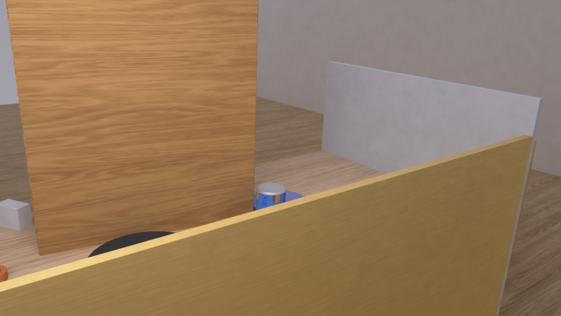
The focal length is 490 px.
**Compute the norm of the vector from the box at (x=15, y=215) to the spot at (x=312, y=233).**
~76.7 centimeters

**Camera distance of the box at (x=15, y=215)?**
~116.7 centimeters

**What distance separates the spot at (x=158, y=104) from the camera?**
~109.8 centimeters

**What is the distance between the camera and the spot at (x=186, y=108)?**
~113.2 centimeters

